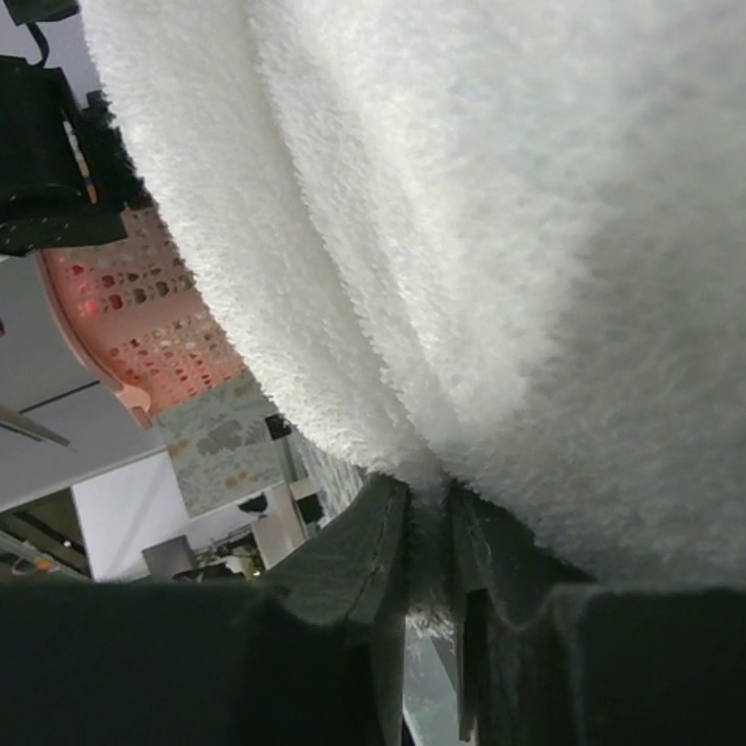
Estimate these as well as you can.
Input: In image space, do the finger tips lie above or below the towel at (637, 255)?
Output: below
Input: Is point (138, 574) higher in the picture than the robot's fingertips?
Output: no
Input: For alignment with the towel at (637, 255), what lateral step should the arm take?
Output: 0.9 in right
